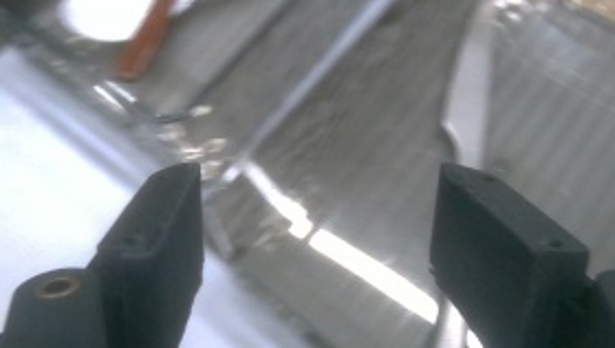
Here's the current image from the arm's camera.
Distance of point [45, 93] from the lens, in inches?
10.3 inches
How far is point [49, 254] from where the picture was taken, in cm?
22.9 centimeters
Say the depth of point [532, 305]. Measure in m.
0.072 meters
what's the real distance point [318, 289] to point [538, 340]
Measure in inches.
6.2 inches
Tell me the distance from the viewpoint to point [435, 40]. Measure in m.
0.278 meters
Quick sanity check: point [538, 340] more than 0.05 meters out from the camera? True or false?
True
